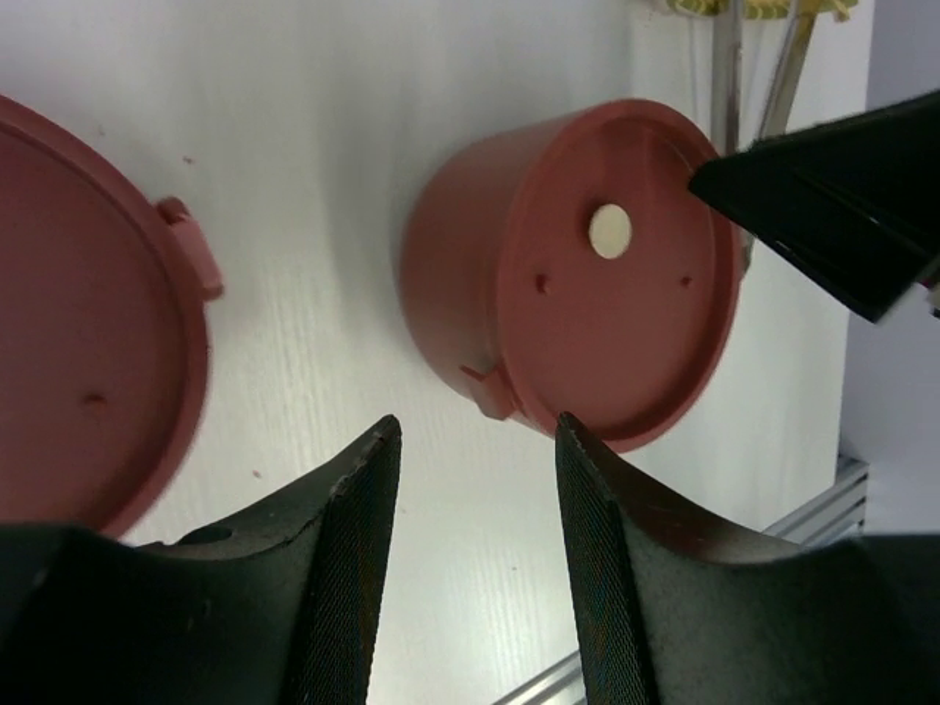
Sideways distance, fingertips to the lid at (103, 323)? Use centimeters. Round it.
11 left
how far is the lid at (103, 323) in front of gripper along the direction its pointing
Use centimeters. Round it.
3
